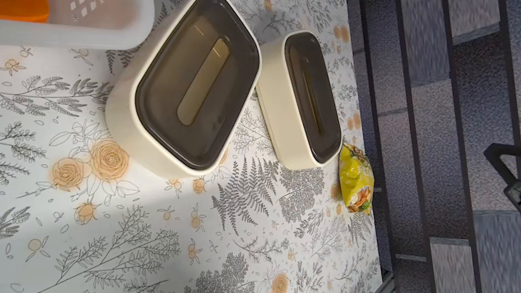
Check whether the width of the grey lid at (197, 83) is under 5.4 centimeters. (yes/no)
No

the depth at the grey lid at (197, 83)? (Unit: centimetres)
Estimated at 31.8 centimeters.

